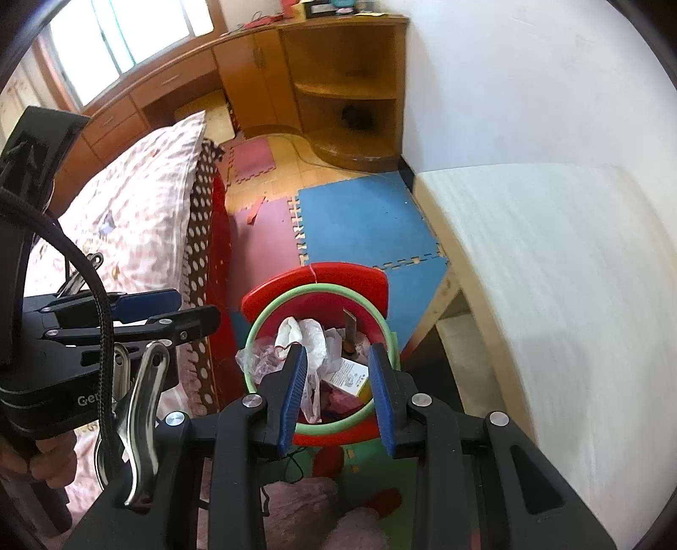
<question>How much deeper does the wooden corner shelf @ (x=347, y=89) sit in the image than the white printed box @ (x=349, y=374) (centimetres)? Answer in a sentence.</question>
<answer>Depth-wise, the wooden corner shelf @ (x=347, y=89) exceeds the white printed box @ (x=349, y=374) by 49.6 cm.</answer>
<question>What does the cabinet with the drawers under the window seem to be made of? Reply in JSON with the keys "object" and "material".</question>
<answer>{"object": "cabinet", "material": "wood"}</answer>
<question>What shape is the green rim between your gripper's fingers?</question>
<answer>Round, like a ring</answer>
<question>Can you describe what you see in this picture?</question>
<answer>A gripper is held over a bin of rubbish in a bedroom, with a bed on the left, a white table on the right and wooden furniture by the window.</answer>
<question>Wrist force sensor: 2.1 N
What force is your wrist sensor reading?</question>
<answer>The wrist force sensor reads 2.1 N.</answer>
